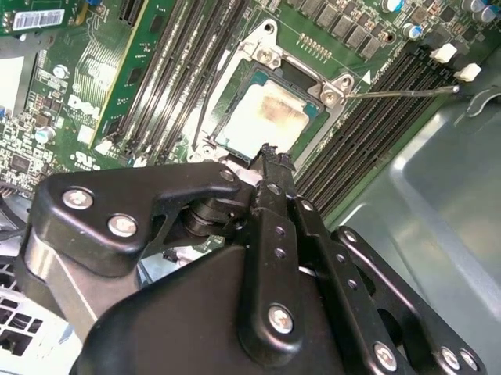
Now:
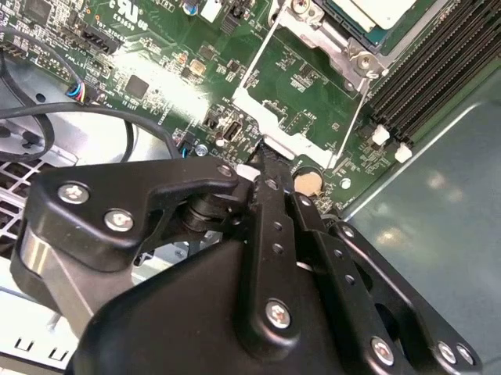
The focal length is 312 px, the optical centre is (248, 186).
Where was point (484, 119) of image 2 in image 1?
[365, 220]
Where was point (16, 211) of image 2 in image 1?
[15, 305]
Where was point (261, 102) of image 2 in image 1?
hidden
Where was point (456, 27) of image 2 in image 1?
[335, 153]
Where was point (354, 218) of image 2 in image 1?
hidden
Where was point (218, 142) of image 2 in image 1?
hidden
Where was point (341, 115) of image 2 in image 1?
hidden
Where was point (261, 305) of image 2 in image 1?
on the gripper
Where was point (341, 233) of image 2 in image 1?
on the gripper
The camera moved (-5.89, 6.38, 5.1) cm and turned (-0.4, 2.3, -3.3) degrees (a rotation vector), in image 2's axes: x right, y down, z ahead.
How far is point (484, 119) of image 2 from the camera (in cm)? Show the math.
In image 1: (365, 220)
Lens distortion: small
With the camera's turn undone = (365, 220) rotated by (0.4, -2.3, 3.3) degrees = (349, 224)
Parallax in x = 349 − 484 = -135 px
Pixels from centre = 349 − 248 = 101 px
Depth = (focal length × move right − pixels from centre × move ahead) / parallax = (312 × (-5.89) − 101 × 5.1) / (-135) = (-1837.68 − 515.1) / (-135) = -2352.78 / (-135) = 17.4 cm
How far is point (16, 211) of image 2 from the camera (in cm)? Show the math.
In image 1: (15, 305)
Lens distortion: small
With the camera's turn undone = (15, 305) rotated by (0.4, -2.3, 3.3) degrees = (-11, 292)
Parallax in y = 292 − 211 = 81 px
Pixels from centre = 292 − 186 = 106 px
Depth = (focal length × move down − pixels from centre × move ahead) / parallax = (312 × 6.38 − 106 × 5.1) / 81 = (1990.56 − 540.6) / 81 = 1449.96 / 81 = 17.9 cm
